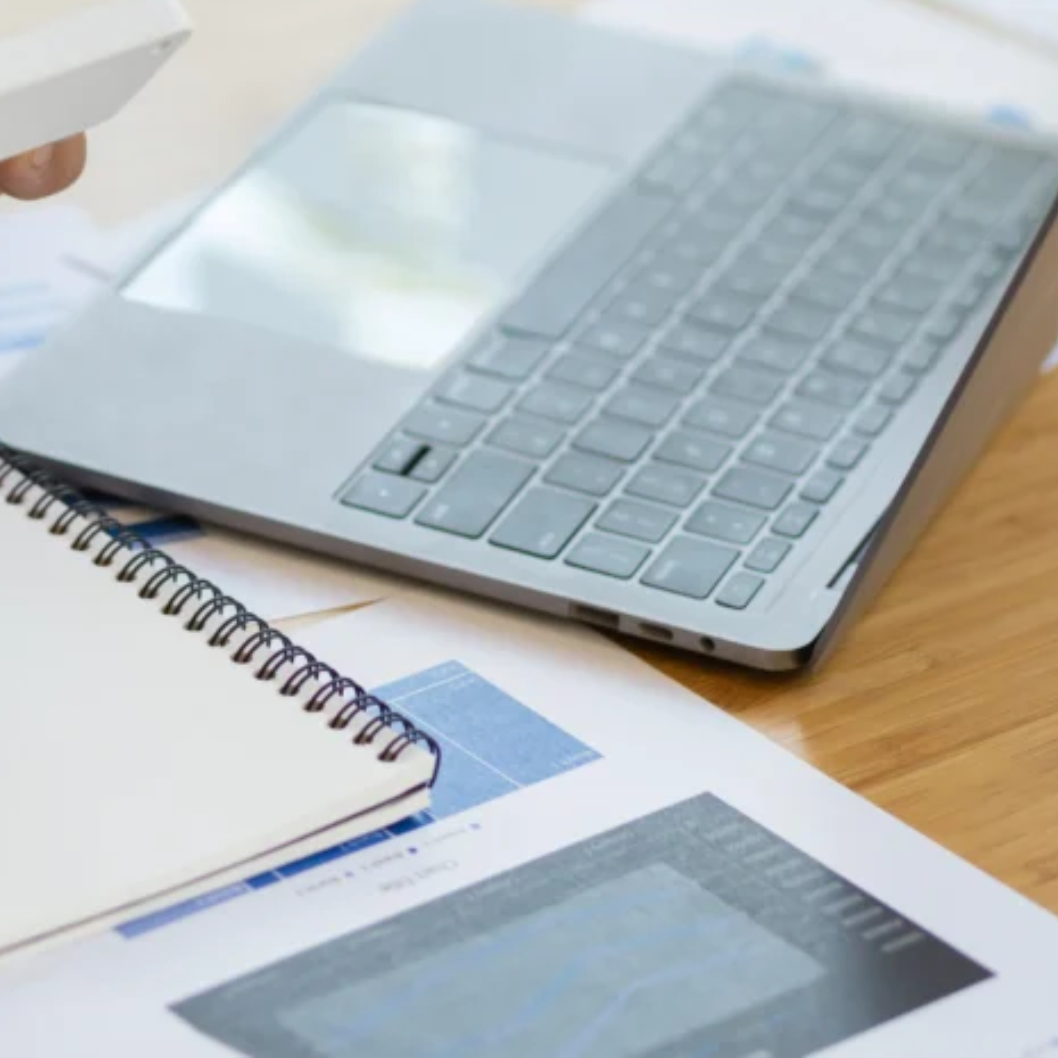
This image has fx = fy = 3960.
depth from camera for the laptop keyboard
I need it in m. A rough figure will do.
Its depth is about 0.99 m.
